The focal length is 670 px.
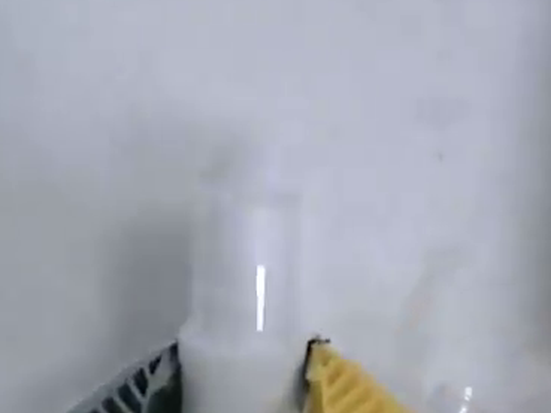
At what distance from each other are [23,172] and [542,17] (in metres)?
0.11

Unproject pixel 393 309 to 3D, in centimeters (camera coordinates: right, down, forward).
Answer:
(2.4, 2.1, 13.8)

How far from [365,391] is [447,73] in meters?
0.07

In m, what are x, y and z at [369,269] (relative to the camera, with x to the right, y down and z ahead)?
(0.019, 0.013, 0.138)

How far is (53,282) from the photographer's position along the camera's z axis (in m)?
0.14

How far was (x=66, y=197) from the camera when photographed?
137 mm

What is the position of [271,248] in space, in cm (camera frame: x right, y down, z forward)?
(-0.1, 0.8, 12.1)

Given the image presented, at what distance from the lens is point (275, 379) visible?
0.390 ft

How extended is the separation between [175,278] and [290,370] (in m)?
0.03

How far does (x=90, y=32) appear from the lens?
0.14 meters

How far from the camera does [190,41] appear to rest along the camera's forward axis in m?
0.14

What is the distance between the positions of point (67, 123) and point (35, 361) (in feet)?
0.16

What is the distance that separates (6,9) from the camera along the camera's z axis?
0.14m

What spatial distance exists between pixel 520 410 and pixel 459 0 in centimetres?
8.4

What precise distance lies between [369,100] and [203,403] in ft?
0.22

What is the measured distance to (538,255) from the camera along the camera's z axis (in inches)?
5.47

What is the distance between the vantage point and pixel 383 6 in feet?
0.46

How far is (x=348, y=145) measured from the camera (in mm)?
138
